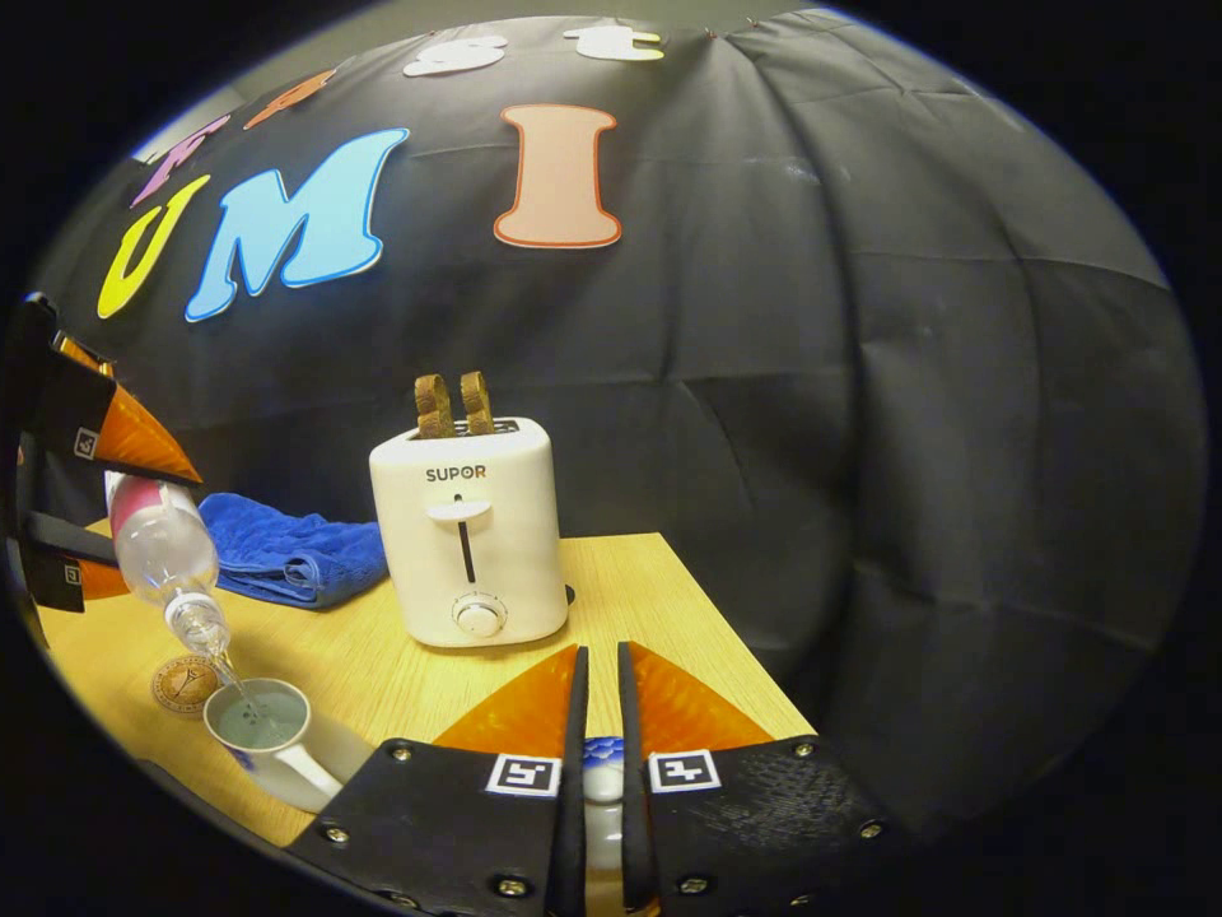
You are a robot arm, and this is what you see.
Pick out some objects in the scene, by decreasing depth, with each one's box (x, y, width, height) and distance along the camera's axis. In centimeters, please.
1. blue towel: [200, 493, 188, 116], 31.9 cm
2. white toaster: [369, 418, 200, 229], 23.6 cm

